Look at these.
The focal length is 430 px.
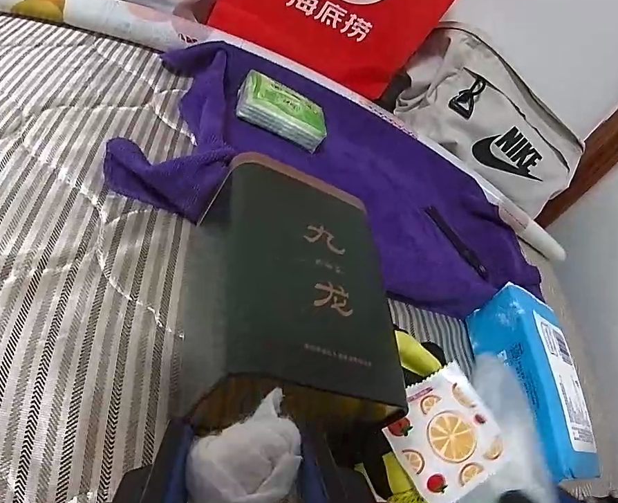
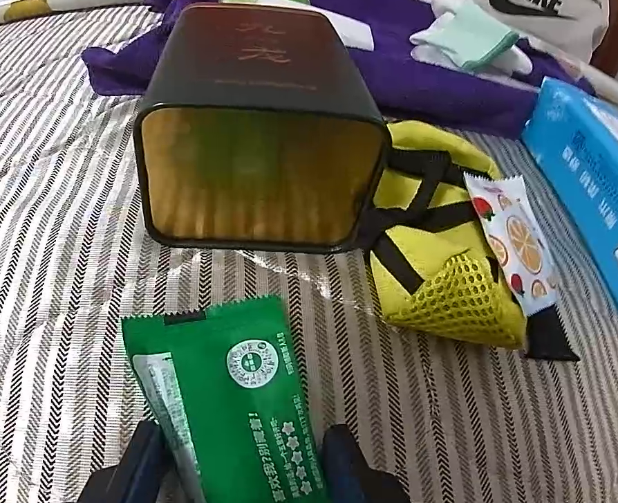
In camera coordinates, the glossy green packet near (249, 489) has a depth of ten centimetres.
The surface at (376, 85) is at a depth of twenty-four centimetres.
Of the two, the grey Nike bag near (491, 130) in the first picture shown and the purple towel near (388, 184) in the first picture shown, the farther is the grey Nike bag.
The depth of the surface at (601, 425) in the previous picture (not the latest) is forty-five centimetres.
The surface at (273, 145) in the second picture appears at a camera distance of thirteen centimetres.
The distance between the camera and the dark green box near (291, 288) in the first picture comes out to fifteen centimetres.
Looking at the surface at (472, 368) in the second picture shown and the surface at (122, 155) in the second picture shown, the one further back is the surface at (122, 155) in the second picture shown.
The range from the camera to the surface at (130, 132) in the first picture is twenty-six centimetres.
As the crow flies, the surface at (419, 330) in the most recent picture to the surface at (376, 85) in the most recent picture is fifteen centimetres.
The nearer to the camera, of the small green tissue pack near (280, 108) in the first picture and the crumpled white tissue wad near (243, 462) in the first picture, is the crumpled white tissue wad.
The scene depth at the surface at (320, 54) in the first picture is forty-five centimetres.
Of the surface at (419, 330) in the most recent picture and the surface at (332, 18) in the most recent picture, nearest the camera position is the surface at (419, 330) in the most recent picture.
